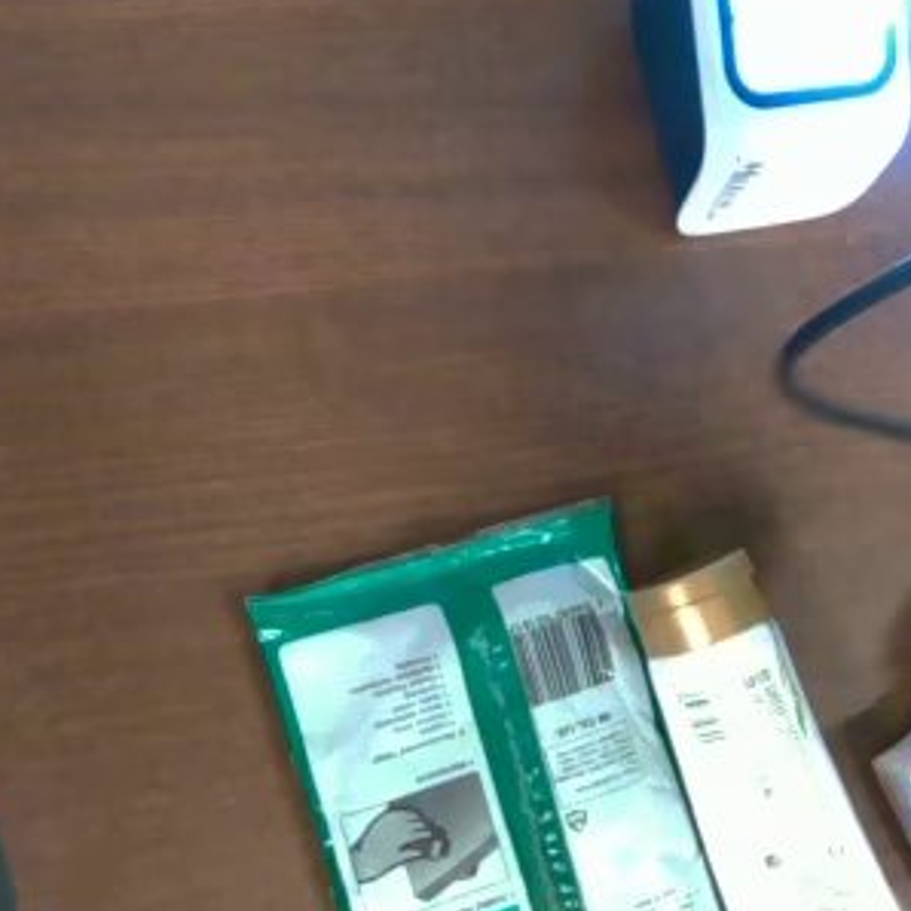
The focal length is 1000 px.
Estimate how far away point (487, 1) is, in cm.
42.5
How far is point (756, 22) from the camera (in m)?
0.364
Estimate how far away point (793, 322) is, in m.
0.432
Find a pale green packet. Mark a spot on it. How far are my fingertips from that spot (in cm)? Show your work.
Where the fingertips would meet: at (500, 861), depth ≈ 9.5 cm
Pale green packet: at (453, 658), depth ≈ 36.4 cm
Forward = object depth − fingertip depth = 36.4 − 9.5 = 26.9 cm
Right of the fingertips ≈ -2.0 cm
Down from the fingertips ≈ 2.1 cm
Distance = √(forward² + right² + down²) = √(26.9² + (-2.0)² + 2.1²) = 27.1 cm
